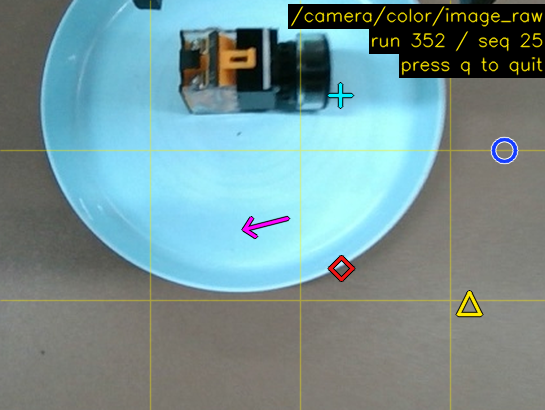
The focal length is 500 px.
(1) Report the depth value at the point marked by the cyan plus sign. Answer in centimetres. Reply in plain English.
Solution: Roughly 24.2 centimeters from the viewpoint.
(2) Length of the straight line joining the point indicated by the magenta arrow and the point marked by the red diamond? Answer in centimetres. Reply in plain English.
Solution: Estimated: 4.9 centimeters.
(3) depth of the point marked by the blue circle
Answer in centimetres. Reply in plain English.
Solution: Its depth is about 24.2 centimeters.
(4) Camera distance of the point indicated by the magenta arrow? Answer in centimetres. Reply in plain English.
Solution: 23.1 centimeters from the camera.
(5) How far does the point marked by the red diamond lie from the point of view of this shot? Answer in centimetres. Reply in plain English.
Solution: The camera is 23.6 centimeters from the point marked by the red diamond.
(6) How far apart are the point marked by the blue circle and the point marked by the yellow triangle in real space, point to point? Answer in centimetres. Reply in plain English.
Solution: Best guess: 7.7 centimeters.
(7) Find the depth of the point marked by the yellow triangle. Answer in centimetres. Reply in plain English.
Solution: Maybe 23.2 centimeters.
